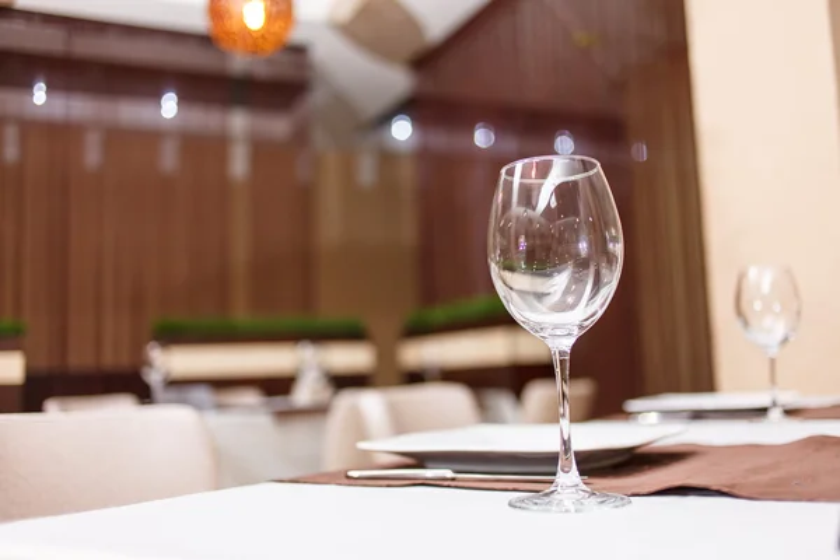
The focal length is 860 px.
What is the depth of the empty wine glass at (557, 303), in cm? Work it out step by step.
Edges: (554, 154), (561, 511)
Actual span across the line of sight ≈ 25.0 cm
Span in the image = √((561 - 554)² + (511 - 154)²) = 357 px
Distance from the camera = focal length × actual span / span in the image = 860 × 25.0 / 357 = 60.2 cm
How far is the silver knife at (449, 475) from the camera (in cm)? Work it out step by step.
Edges: (345, 473), (554, 477)
Actual span across the line of sight ≈ 17.4 cm
Span in the image = √((554 - 345)² + (477 - 473)²) = 209 px
Distance from the camera = focal length × actual span / span in the image = 860 × 17.4 / 209 = 71.6 cm
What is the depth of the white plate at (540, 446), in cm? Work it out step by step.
Edges: (360, 442), (665, 438)
Actual span across the line of sight ≈ 27.5 cm
Span in the image = √((665 - 360)² + (442 - 438)²) = 305 px
Distance from the camera = focal length × actual span / span in the image = 860 × 27.5 / 305 = 77.5 cm
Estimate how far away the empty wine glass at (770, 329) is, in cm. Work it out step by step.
Edges: (768, 265), (768, 419)
Actual span across the line of sight ≈ 22.3 cm
Span in the image = 419 - 265 = 154 px
Distance from the camera = focal length × actual span / span in the image = 860 × 22.3 / 154 = 124.5 cm
